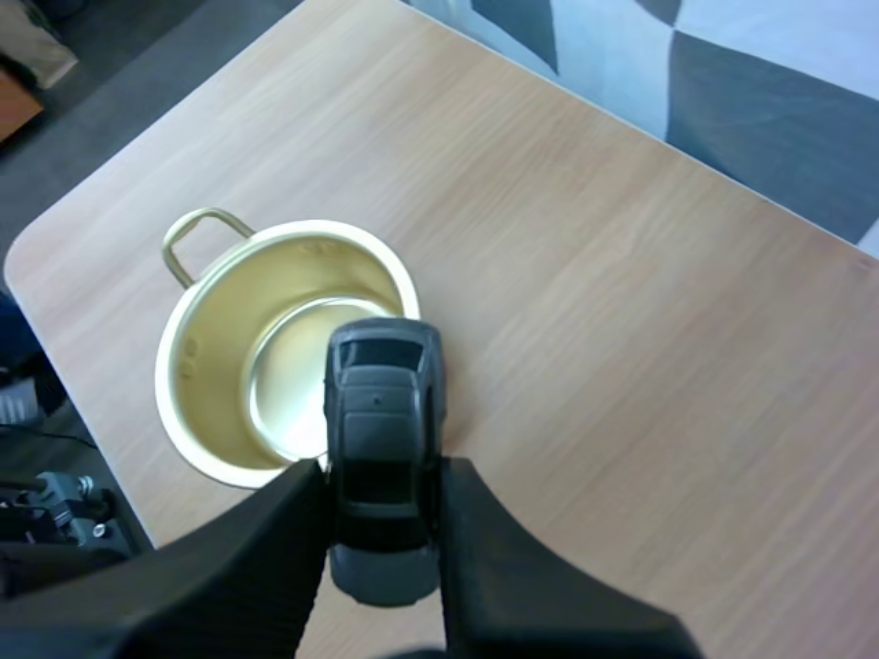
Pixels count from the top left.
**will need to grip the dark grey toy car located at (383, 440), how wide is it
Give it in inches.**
Approx. 0.9 in.

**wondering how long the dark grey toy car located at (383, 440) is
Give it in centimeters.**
Approx. 6.1 cm.

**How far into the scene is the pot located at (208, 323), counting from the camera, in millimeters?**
Approx. 351 mm.

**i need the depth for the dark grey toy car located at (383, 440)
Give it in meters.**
Approx. 0.104 m.

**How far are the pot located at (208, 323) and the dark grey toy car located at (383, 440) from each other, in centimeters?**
Approx. 28.7 cm.

